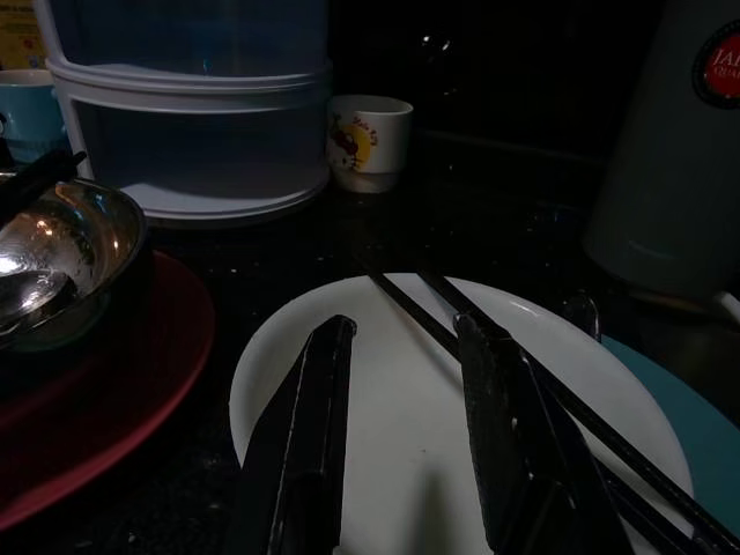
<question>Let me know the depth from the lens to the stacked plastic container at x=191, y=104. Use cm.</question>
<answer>32.9 centimetres</answer>
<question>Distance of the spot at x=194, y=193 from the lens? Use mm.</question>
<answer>378 millimetres</answer>
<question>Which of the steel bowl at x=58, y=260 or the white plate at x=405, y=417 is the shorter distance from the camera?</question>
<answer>The white plate</answer>
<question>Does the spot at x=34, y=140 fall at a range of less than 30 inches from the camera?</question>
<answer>Yep</answer>
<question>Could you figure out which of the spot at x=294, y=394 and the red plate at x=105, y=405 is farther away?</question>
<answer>The red plate at x=105, y=405</answer>
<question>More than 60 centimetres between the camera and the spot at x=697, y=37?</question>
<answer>Nope</answer>
